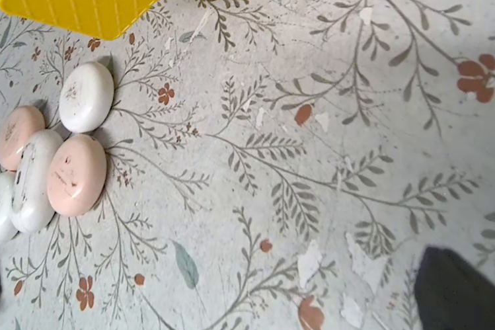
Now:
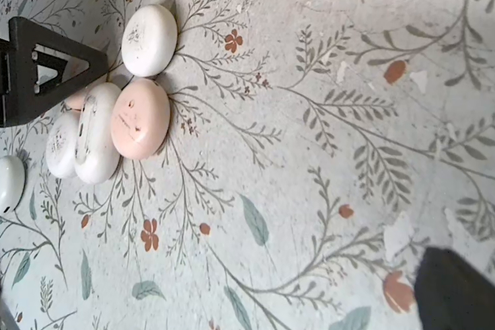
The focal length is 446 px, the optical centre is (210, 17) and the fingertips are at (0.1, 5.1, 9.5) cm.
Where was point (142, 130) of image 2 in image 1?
[78, 185]
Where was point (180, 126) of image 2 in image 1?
[116, 179]
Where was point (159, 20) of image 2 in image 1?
[96, 76]
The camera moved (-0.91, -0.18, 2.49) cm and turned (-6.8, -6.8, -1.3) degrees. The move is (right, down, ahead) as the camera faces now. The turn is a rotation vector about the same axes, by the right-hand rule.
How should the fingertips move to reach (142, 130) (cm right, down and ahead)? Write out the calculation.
Match in image 1: (78, 185)
Lens distortion: small
With the camera's turn undone = (78, 185) rotated by (6.8, 6.8, 1.3) degrees = (135, 121)
Parallax in y = 121 − 130 = -9 px, too small to triangulate
Estimated depth ≈ 28.2 cm
Right of the camera ≈ -4.3 cm
Down from the camera ≈ 6.7 cm
From the fingertips = (right, down, depth) − fingertips = (-4.3, 6.7, 28.2) − (0.1, 5.1, 9.5) = (-4.4, 1.6, 18.7) cm
Is that point where the fingertips would close? no
